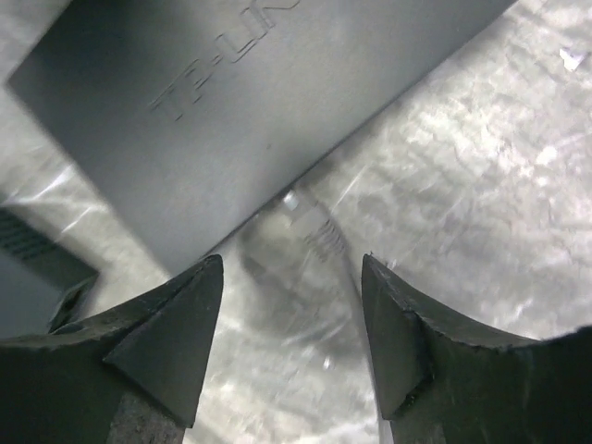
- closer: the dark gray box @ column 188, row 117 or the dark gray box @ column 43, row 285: the dark gray box @ column 188, row 117
